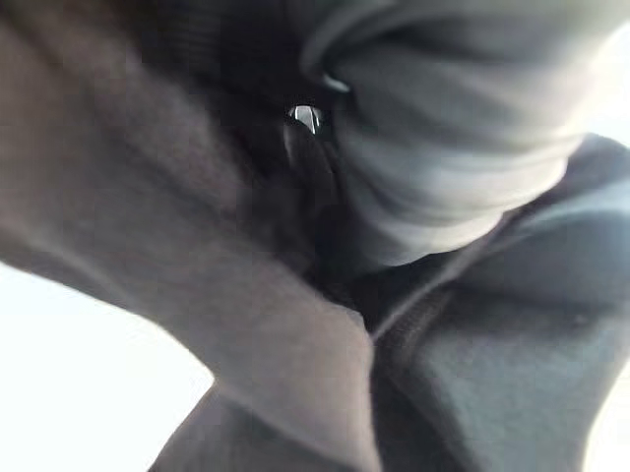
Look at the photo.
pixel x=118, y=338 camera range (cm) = 10.0
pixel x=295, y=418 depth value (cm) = 7.6
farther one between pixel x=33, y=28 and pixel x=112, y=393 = pixel x=112, y=393
